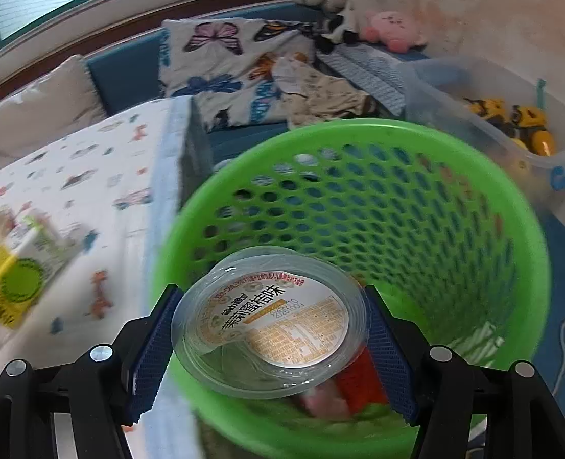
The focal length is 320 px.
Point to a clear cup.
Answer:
(268, 322)

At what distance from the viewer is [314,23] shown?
1.053 metres

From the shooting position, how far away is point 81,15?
122.6 cm

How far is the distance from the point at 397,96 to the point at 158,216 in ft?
2.422

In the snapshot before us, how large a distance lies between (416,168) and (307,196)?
11.2 cm

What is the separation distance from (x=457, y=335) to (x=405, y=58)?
856 mm

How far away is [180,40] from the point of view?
94.0cm

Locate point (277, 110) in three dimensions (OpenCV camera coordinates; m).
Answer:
(-0.015, -0.379, 0.958)

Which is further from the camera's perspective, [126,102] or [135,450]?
[126,102]

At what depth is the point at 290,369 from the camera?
0.111m

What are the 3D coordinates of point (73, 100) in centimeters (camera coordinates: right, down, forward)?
(-77.6, -47.1, 91.2)

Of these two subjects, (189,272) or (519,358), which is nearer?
(519,358)

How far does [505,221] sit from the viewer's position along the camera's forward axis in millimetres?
184

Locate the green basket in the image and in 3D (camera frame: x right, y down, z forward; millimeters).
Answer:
(370,136), at (80, -84, 269)

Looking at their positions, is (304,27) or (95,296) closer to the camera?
(95,296)

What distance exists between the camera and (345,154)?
0.946 feet

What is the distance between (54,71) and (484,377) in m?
1.372

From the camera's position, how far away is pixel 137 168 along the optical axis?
1.152 ft

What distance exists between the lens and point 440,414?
0.054 metres
